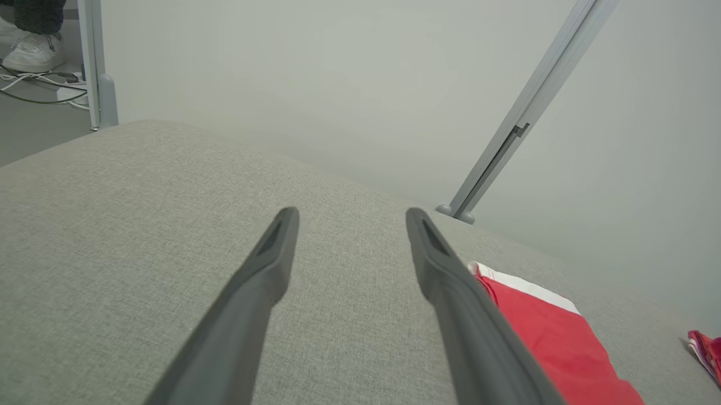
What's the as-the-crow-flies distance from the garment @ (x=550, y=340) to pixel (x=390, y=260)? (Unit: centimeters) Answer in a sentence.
The actual distance between the garment @ (x=550, y=340) and pixel (x=390, y=260) is close to 15.9 cm.
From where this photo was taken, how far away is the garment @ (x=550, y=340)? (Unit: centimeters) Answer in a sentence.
Measured from the camera, the garment @ (x=550, y=340) is 23.3 cm away.
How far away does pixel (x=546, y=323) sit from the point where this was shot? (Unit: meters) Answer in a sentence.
The camera is separated from pixel (x=546, y=323) by 0.249 m.
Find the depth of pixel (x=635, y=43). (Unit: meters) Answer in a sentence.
Pixel (x=635, y=43) is at a depth of 0.527 m.
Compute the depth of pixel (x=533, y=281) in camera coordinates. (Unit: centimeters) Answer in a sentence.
Pixel (x=533, y=281) sits 38.5 cm from the camera.
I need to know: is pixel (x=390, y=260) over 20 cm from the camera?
Yes.
